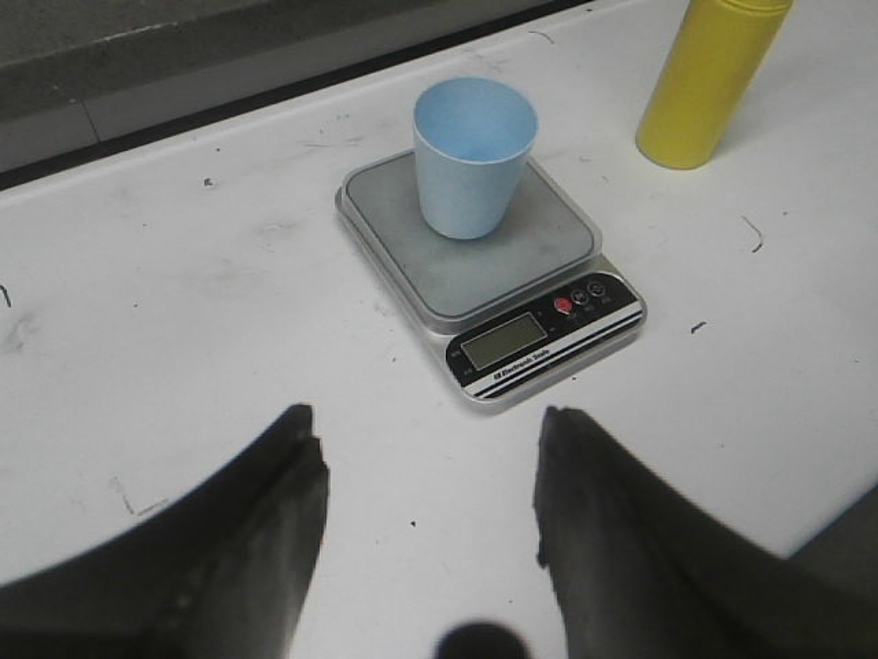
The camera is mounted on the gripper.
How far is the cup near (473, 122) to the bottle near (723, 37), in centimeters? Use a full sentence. Measured in 3D, the distance from the cup near (473, 122) to the bottle near (723, 37) is 18.4 cm.
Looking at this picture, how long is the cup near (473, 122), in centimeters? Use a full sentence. Based on the photo, the length of the cup near (473, 122) is estimated at 9.9 cm.
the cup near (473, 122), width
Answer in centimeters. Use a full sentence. Width-wise, the cup near (473, 122) comes in at 6.4 cm.
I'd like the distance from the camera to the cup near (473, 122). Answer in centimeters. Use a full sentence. From where the picture was taken, the cup near (473, 122) is about 43.4 cm away.
